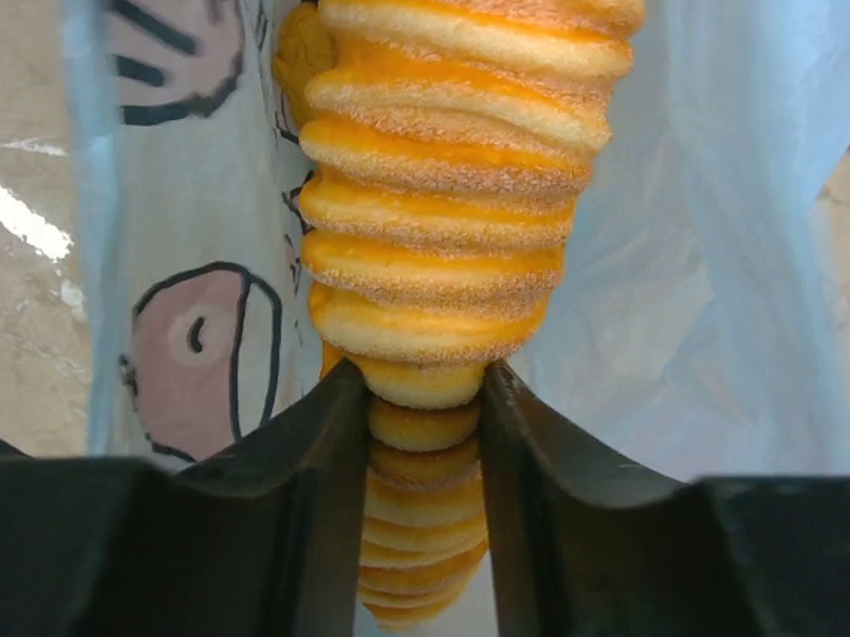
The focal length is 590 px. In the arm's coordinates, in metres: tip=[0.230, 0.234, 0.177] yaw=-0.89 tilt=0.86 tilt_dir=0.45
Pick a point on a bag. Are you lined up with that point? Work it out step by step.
Bag: at (690, 346)
Spot straight below the gripper: (423, 360)
Error right in the image ≈ 0.215 m
Error up in the image ≈ -0.029 m, ignoring height (the point only appears above the landing spot because of the viewpoint)
Image right, in the arm's axes = (cos(yaw), sin(yaw)) = (cos(-0.89), sin(-0.89)) = (0.629, -0.777)
Image up, in the arm's axes = (-sin(yaw), cos(yaw)) = (0.777, 0.629)
Move = error right * image right + error up * image up = 0.215 * (0.629, -0.777) + (-0.029) * (0.777, 0.629) = (0.113, -0.185) m
Target = tip + move = (0.230, 0.234) + (0.113, -0.185) = (0.343, 0.049) m
Distance to move = sqrt(0.113^2 + (-0.185)^2) = 0.217 m
Lined up (within 0.02 m)? 0.217 >= 0.02, so no
